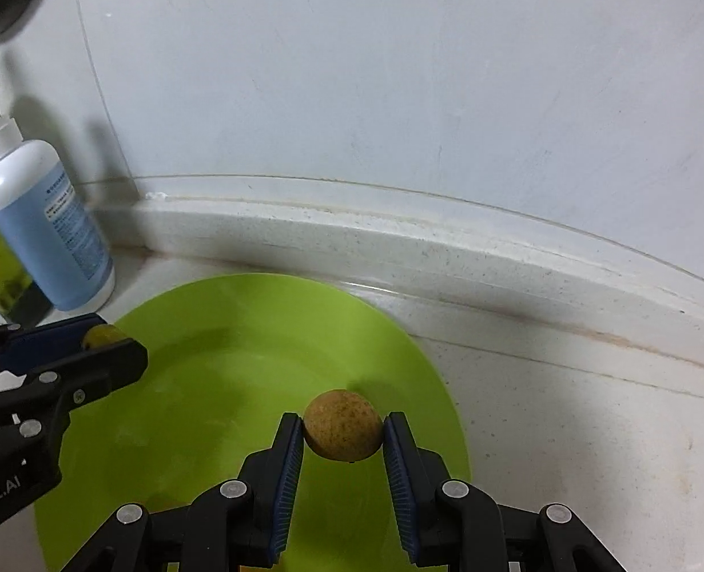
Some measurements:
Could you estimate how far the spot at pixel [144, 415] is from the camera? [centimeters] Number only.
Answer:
15.5
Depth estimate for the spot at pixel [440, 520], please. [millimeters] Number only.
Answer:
66
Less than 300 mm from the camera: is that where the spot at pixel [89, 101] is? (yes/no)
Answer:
Yes.
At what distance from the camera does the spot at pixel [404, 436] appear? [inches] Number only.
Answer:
3.8
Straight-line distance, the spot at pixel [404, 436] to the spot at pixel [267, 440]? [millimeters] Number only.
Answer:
80
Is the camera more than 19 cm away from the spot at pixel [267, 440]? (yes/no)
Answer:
No.
